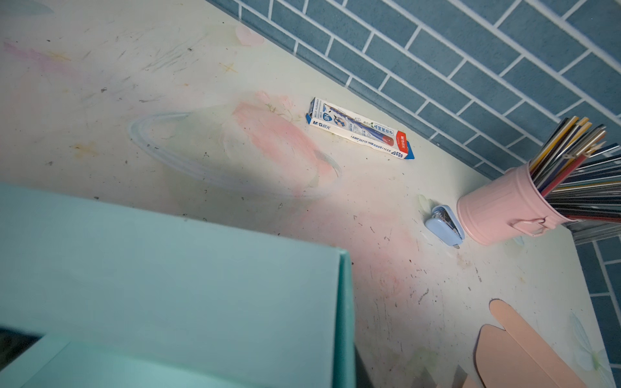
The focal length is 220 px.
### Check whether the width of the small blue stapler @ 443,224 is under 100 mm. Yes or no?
Yes

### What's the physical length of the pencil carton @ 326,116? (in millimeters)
196 mm

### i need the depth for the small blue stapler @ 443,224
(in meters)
0.337 m

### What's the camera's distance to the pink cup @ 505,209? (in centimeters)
32.7 cm

